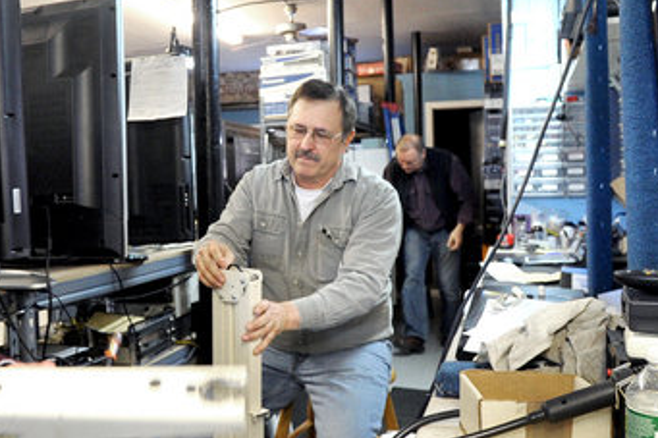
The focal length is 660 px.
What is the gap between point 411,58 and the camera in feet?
31.0

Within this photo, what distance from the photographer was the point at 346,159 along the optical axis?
241 cm

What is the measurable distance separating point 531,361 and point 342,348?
93 cm

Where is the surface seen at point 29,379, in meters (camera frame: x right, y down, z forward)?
(-0.26, 0.14, 0.53)

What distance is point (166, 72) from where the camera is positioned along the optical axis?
202 centimetres

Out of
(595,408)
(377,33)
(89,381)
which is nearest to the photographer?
(89,381)

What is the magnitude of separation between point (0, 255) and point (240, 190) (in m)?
1.05

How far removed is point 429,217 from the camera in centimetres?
501

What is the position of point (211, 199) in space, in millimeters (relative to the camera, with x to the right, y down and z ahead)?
(-451, -74, 2438)

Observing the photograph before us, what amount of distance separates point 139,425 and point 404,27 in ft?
29.0

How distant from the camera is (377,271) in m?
2.05

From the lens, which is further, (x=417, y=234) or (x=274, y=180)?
(x=417, y=234)

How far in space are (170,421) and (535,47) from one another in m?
3.82

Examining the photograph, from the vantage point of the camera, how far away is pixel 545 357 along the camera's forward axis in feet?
4.04

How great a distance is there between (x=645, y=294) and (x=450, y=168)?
4155mm

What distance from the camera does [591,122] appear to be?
178cm

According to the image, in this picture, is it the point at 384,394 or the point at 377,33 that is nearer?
the point at 384,394

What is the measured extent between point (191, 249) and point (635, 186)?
4.42ft

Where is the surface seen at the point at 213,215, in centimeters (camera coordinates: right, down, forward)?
(-45, -2, 245)

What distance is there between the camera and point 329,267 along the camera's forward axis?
2229 millimetres

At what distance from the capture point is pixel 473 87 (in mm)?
9230

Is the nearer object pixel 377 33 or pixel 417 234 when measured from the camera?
pixel 417 234

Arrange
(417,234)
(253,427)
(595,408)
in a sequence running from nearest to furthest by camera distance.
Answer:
(595,408)
(253,427)
(417,234)
